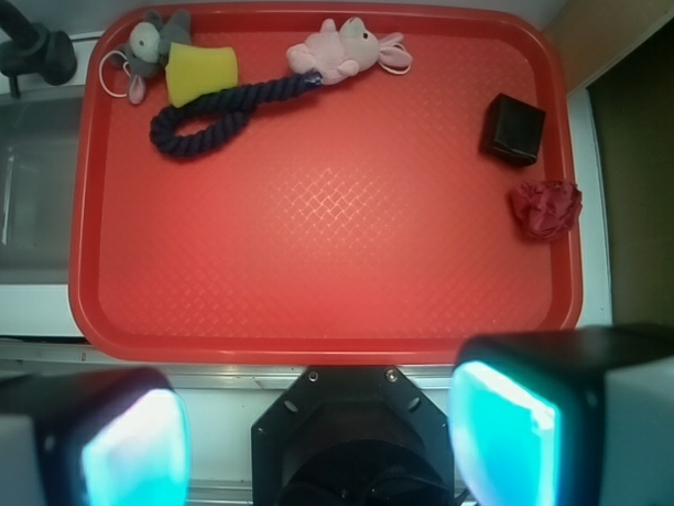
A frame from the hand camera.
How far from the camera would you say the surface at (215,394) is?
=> about 0.276 metres
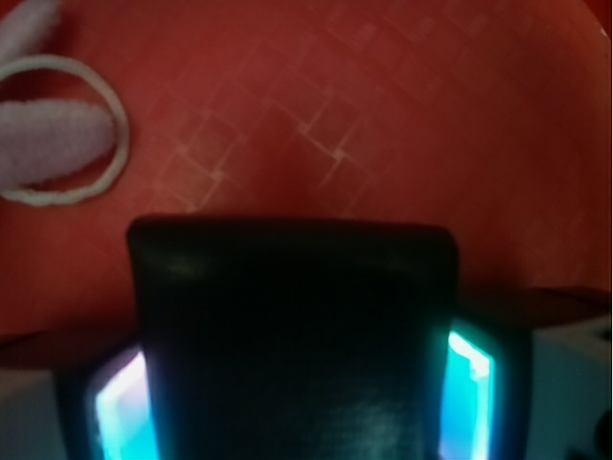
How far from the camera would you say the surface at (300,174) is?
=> about 0.067 metres
